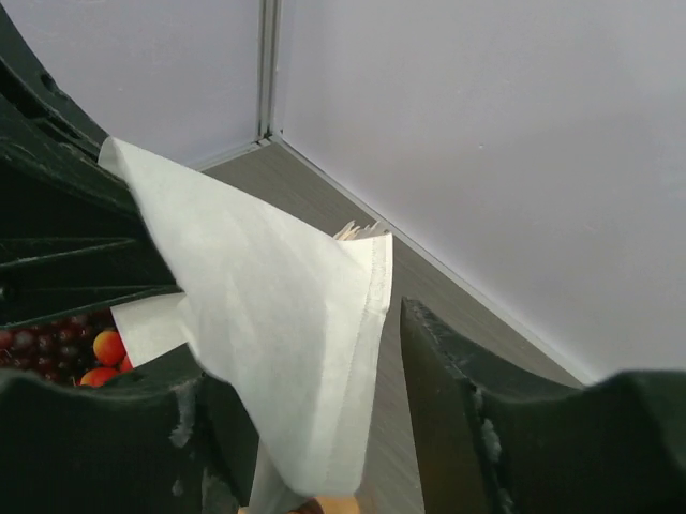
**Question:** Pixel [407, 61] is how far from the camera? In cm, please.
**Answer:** About 66.0 centimetres.

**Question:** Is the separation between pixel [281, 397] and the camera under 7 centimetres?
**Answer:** Nope.

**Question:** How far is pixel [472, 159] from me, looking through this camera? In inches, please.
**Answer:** About 26.1 inches.

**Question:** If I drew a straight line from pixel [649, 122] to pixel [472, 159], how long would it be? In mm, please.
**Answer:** About 235 millimetres.

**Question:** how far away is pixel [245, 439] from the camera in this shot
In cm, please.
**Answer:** About 10.9 centimetres.

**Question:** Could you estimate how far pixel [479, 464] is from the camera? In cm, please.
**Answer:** About 6.6 centimetres.

